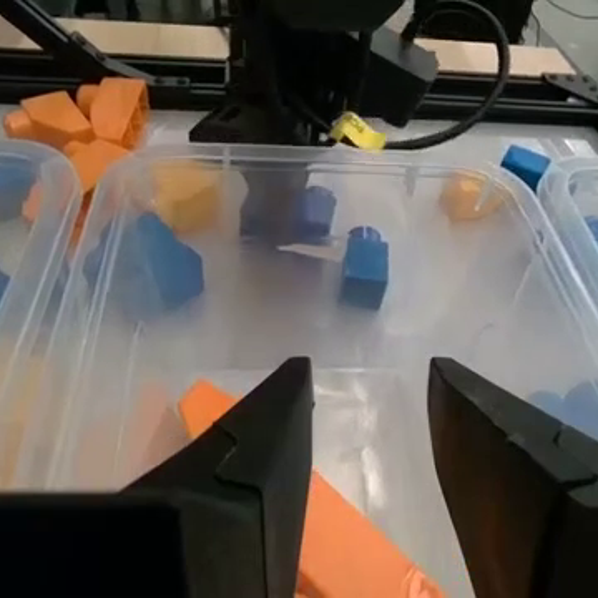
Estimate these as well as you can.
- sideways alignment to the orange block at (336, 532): Left: 3 mm.
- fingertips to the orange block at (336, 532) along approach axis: 99 mm.
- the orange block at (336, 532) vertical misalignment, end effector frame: Down: 132 mm.
